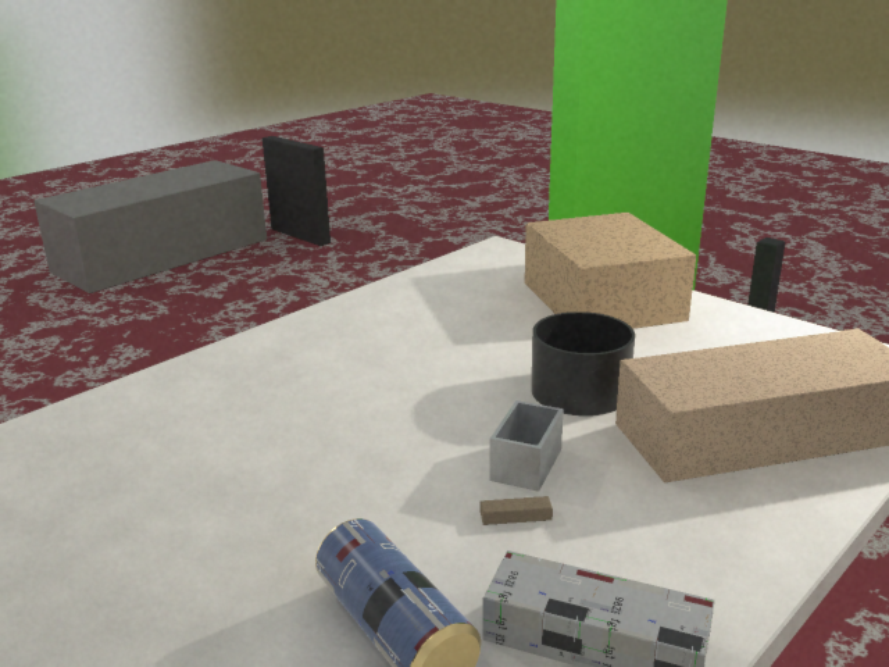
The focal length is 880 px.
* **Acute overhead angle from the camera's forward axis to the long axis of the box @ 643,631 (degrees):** 68
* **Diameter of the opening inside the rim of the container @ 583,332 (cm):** 9.4
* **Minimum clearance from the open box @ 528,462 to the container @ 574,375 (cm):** 6.2
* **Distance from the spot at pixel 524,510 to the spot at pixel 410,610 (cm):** 17.9
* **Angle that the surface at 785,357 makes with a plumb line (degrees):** 90
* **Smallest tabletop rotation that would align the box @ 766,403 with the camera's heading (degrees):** 76
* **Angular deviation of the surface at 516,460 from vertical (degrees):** 0
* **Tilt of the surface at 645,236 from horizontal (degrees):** 0
